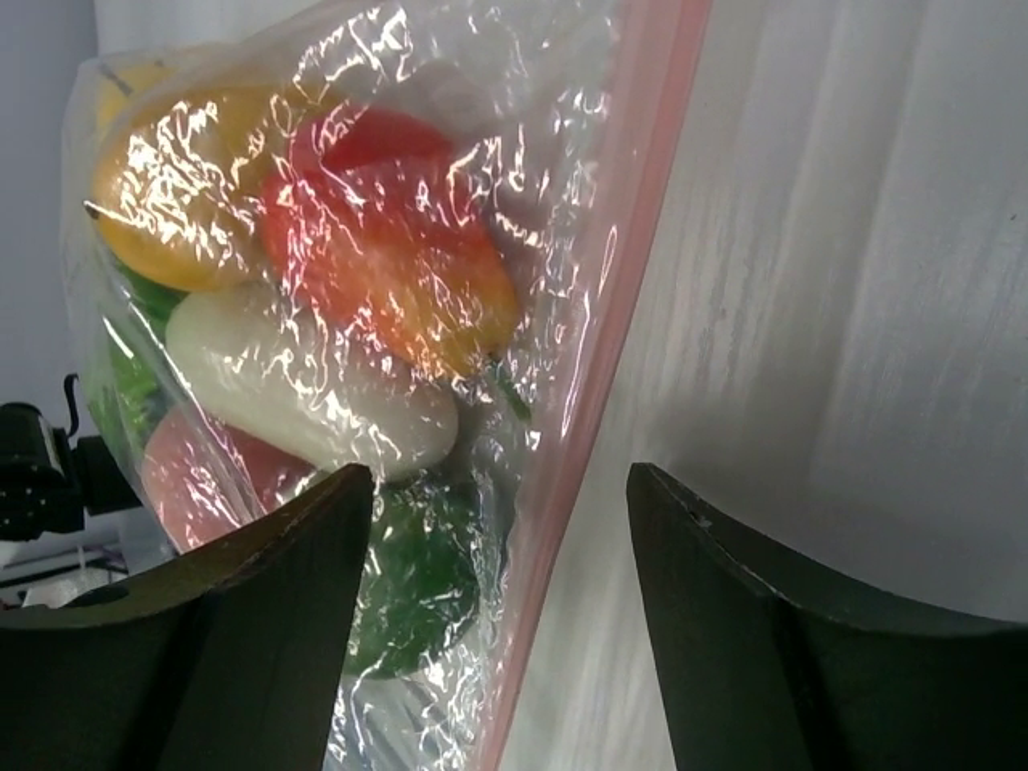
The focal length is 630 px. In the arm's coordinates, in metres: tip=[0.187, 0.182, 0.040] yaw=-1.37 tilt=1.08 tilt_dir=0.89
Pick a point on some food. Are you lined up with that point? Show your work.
Food: pixel (262, 365)
Spot straight below the gripper: (573, 460)
Error right in the picture: about -0.072 m
Error up in the picture: about 0.022 m
Picture right, in the arm's axes = (cos(yaw), sin(yaw)) = (cos(-1.37), sin(-1.37)) = (0.199, -0.980)
Picture up, in the arm's axes = (-sin(yaw), cos(yaw)) = (0.980, 0.199)
Move = error right * picture right + error up * picture up = -0.072 * (0.199, -0.980) + 0.022 * (0.980, 0.199) = (0.007, 0.075) m
Target = tip + move = (0.187, 0.182) + (0.007, 0.075) = (0.194, 0.257) m
Length of the move = sqrt(0.007^2 + 0.075^2) = 0.075 m
Lined up (within 0.02 m)? 0.075 >= 0.02, so no
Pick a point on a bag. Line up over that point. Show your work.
Bag: pixel (358, 228)
Spot straight below the gripper: (573, 460)
Error right in the picture: about -0.037 m
Error up in the picture: about 0.059 m
Picture right, in the arm's axes = (cos(yaw), sin(yaw)) = (cos(-1.37), sin(-1.37)) = (0.199, -0.980)
Picture up, in the arm's axes = (-sin(yaw), cos(yaw)) = (0.980, 0.199)
Move = error right * picture right + error up * picture up = -0.037 * (0.199, -0.980) + 0.059 * (0.980, 0.199) = (0.050, 0.048) m
Target = tip + move = (0.187, 0.182) + (0.050, 0.048) = (0.237, 0.230) m
Length of the move = sqrt(0.050^2 + 0.048^2) = 0.069 m
Lined up before moving (within 0.02 m)? 0.069 >= 0.02, so no
